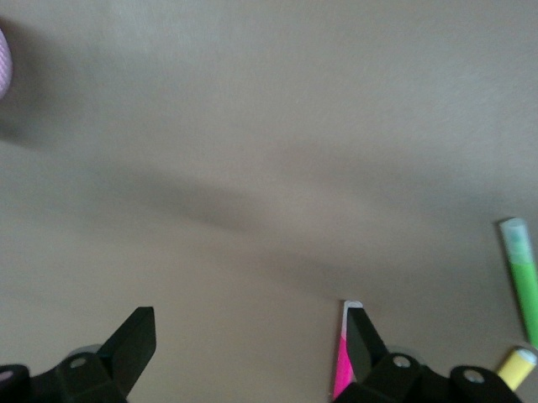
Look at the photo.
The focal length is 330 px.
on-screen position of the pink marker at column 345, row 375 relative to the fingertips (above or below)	below
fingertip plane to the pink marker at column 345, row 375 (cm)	14.2
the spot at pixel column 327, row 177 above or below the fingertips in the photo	above
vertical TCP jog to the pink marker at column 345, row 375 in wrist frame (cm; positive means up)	-11.8
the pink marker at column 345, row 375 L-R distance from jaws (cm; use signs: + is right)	8.2
